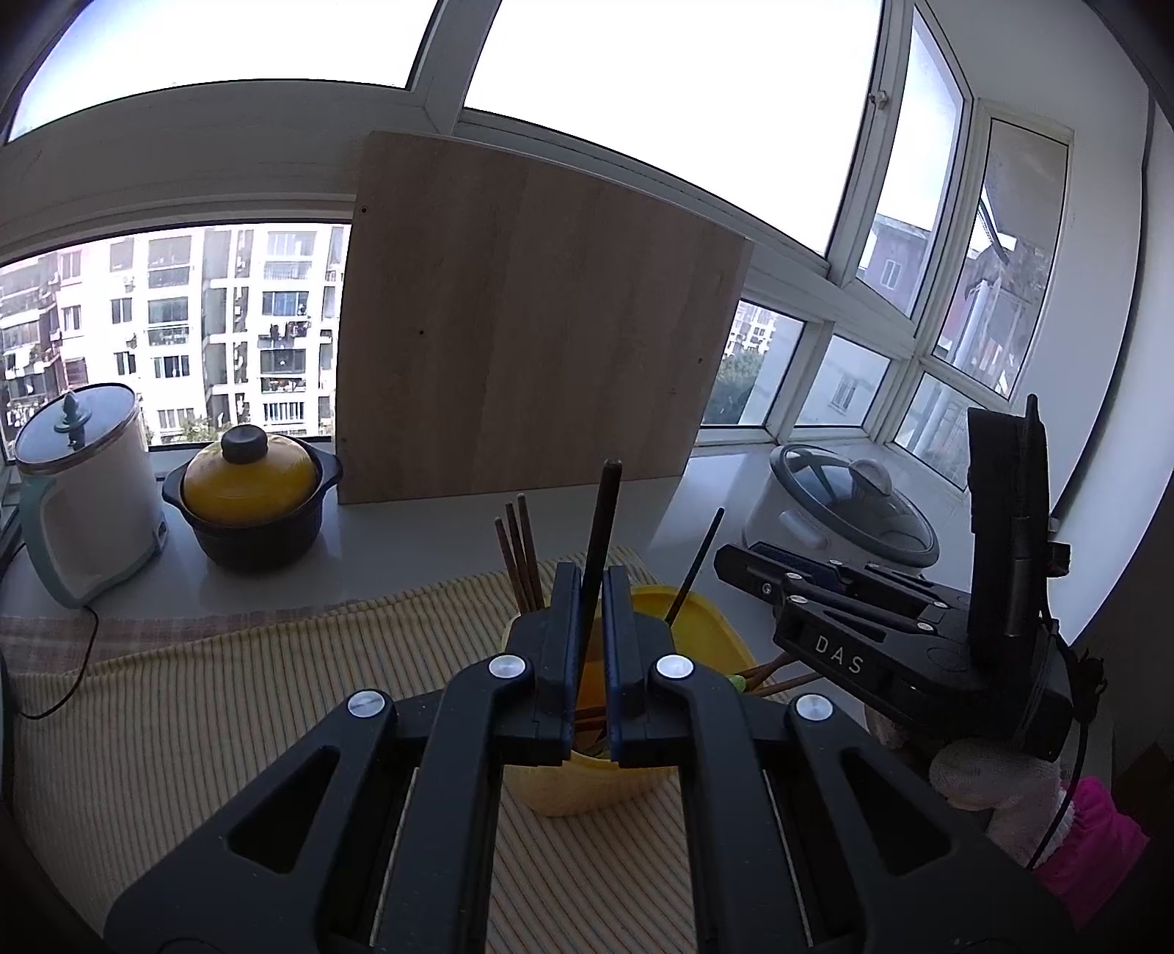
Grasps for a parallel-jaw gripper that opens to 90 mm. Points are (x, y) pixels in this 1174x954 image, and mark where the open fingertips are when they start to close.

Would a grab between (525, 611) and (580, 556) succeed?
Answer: No

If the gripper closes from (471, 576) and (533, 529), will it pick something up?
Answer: Yes

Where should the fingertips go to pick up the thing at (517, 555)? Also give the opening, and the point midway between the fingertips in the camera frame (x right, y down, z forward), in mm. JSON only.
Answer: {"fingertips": [[484, 521], [556, 590]], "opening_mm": 62, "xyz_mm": [-37, 48, 234]}

